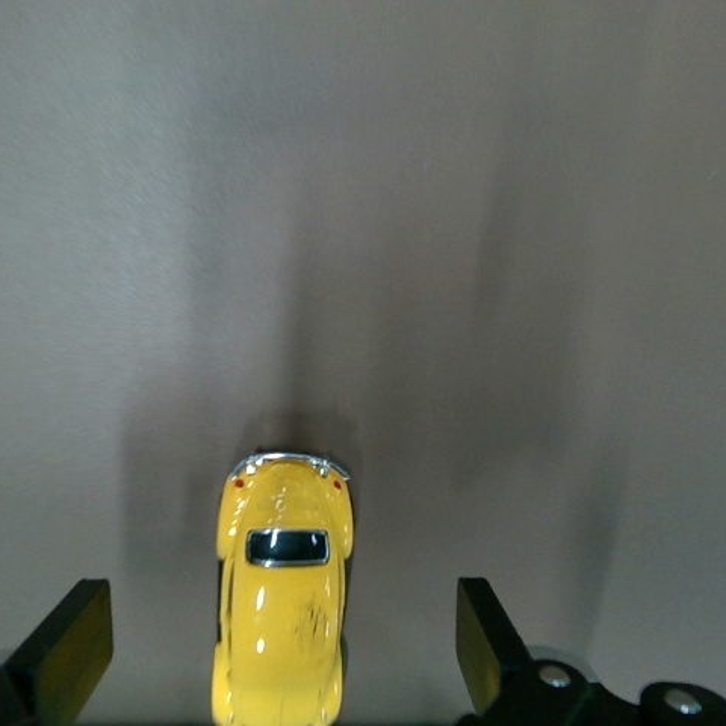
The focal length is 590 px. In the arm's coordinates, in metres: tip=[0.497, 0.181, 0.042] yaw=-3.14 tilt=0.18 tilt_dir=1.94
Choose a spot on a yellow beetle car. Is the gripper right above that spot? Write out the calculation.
Yellow beetle car: pixel (285, 525)
Spot straight below the gripper: (285, 571)
Offset right in the picture ≈ 0.000 m
Offset up in the picture ≈ 0.012 m
Picture right, in the arm's axes = (cos(yaw), sin(yaw)) = (cos(-3.14), sin(-3.14)) = (-1.000, -0.002)
Picture up, in the arm's axes = (-sin(yaw), cos(yaw)) = (0.002, -1.000)
Move = offset right × picture right + offset up × picture up = 0.000 × (-1.000, -0.002) + 0.012 × (0.002, -1.000) = (0.000, -0.012) m
Target = tip + move = (0.497, 0.181) + (0.000, -0.012) = (0.497, 0.169) m
Length of the move = √(0.000² + (-0.012)²) = 0.012 m
Lined up (within 0.02 m)? 0.012 < 0.02, so yes
